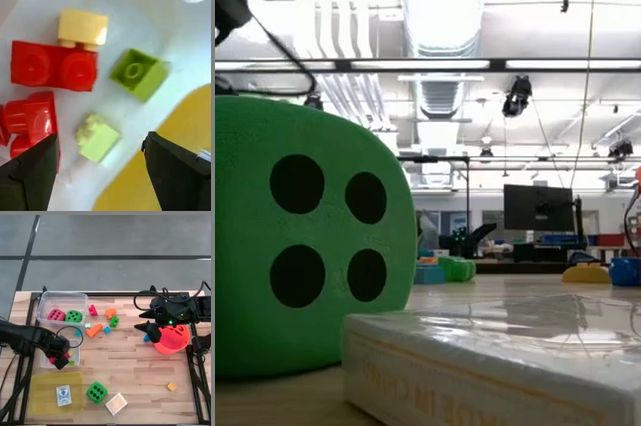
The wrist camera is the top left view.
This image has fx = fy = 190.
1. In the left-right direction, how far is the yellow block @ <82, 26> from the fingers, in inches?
left: 0.4 in
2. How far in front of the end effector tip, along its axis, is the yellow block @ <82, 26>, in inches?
1.5 in
